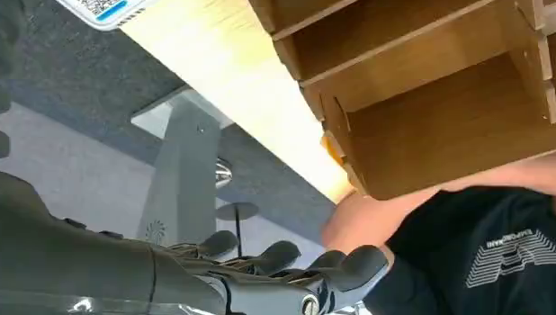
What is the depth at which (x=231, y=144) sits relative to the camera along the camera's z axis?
5.889 feet

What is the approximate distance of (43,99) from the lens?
1372 mm

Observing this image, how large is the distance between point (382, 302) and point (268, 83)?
0.495 metres

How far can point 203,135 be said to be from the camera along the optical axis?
146.2cm

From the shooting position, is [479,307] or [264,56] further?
[479,307]

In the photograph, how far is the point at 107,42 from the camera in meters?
1.204

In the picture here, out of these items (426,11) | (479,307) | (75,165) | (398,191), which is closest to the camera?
(426,11)

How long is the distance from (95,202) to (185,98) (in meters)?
1.076

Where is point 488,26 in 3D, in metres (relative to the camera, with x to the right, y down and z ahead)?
(0.112, -0.070, 0.210)

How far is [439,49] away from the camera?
0.220 metres

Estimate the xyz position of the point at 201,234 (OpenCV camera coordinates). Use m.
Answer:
(-0.254, 0.254, 1.273)

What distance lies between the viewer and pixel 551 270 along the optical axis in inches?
29.34

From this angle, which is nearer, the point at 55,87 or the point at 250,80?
the point at 250,80

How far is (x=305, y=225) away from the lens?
9.473ft

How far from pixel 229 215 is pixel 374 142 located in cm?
231.6

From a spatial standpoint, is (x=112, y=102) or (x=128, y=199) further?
(x=128, y=199)

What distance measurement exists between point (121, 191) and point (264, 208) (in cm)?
89.7

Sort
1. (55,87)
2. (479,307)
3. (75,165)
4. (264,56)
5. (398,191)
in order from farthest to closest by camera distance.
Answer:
(75,165) > (55,87) > (479,307) > (264,56) > (398,191)

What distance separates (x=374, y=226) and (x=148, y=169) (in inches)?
60.96

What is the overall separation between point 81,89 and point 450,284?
1.289 m

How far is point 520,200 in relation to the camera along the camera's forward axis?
2.515 feet

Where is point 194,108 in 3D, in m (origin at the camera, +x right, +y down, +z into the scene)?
(-0.313, -0.183, 1.462)

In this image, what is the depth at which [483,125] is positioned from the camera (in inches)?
8.21
